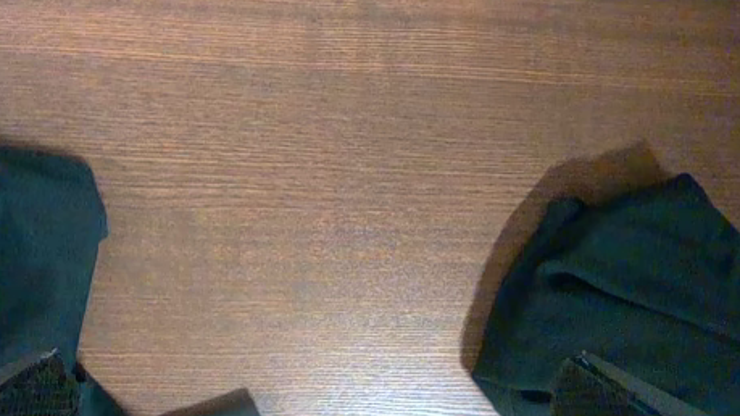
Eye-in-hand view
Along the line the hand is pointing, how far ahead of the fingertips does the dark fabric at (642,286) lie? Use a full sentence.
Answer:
Moving straight along its axis, the tool tip reaches the level of the dark fabric at (642,286) after 0.229 m.
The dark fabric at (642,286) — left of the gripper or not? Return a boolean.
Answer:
False
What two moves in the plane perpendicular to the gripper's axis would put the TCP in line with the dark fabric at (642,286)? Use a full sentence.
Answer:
Aligning the claw with the dark fabric at (642,286) in the gripper's own frame takes 0.227 m to the right and 0.141 m down.
